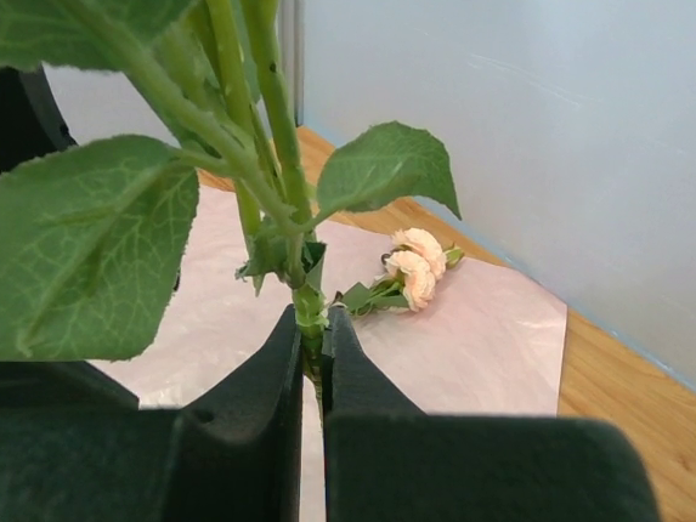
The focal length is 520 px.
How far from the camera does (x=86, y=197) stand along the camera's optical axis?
0.224 ft

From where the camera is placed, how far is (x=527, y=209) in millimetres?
638

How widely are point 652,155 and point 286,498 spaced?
54.6 cm

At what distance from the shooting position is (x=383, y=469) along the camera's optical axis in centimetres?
3.2

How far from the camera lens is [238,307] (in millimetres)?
612

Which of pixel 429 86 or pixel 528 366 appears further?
pixel 429 86

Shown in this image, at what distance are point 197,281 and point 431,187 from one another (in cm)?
57.7

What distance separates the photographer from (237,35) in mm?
74

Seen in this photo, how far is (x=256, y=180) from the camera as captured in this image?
0.08 m

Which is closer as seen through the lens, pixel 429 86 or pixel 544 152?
pixel 544 152

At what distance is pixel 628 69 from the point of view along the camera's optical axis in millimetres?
483

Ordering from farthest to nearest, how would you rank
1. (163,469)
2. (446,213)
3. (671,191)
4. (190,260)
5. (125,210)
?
(446,213) > (190,260) > (671,191) > (125,210) > (163,469)

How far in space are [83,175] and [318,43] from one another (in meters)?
0.79

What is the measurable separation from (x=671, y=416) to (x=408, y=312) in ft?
0.97

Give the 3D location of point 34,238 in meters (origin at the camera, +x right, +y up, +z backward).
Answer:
(-0.040, 0.003, -0.066)

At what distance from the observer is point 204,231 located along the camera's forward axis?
0.70 m

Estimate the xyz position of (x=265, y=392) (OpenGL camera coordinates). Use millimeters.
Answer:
(-14, -22, -86)

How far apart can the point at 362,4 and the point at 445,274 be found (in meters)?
0.38

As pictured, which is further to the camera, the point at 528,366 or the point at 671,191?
the point at 528,366

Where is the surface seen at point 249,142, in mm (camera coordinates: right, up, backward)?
(-15, 18, -80)

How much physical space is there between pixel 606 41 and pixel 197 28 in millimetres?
523

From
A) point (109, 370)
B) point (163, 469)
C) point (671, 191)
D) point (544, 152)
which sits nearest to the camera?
point (163, 469)

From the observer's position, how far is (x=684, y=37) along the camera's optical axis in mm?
440
